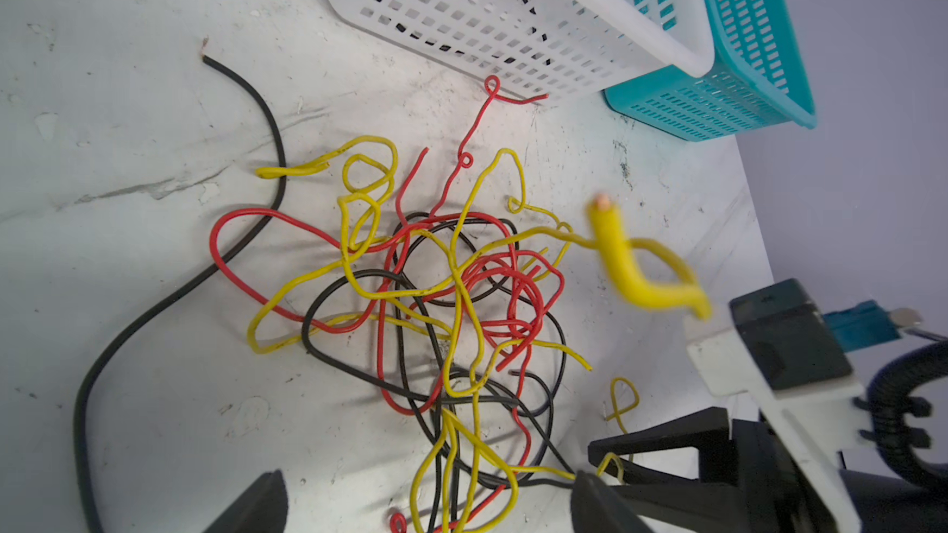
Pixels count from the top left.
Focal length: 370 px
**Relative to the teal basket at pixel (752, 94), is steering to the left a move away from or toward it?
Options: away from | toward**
away from

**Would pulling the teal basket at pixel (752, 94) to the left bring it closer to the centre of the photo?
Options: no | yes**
yes

